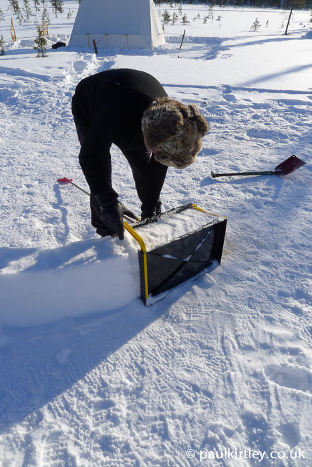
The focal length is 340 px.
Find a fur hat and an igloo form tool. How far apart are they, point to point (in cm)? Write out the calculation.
Fur hat: at (174, 131), depth ≈ 128.8 cm
Igloo form tool: at (178, 255), depth ≈ 160.0 cm
Offset across the image ≈ 49.5 cm
Depth offset = 160.0 − 128.8 = 31.2 cm
Straight-line distance = √(offset across the image² + depth offset²) = √(49.5² + 31.2²) = 58.5 cm
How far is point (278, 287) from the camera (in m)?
1.754
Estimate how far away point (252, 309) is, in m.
1.639
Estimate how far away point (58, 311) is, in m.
1.547
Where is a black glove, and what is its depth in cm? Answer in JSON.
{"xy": [115, 216], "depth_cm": 155.2}
